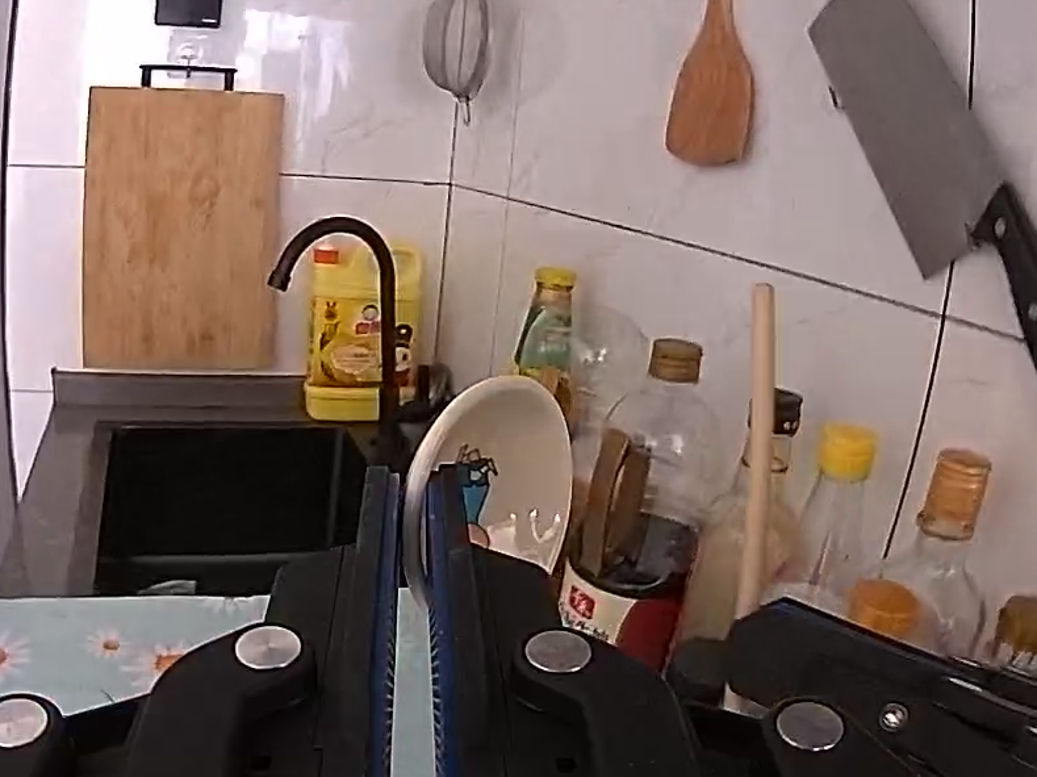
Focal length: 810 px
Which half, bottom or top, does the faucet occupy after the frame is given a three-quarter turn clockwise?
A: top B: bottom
B
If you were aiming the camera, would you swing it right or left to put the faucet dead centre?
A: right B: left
B
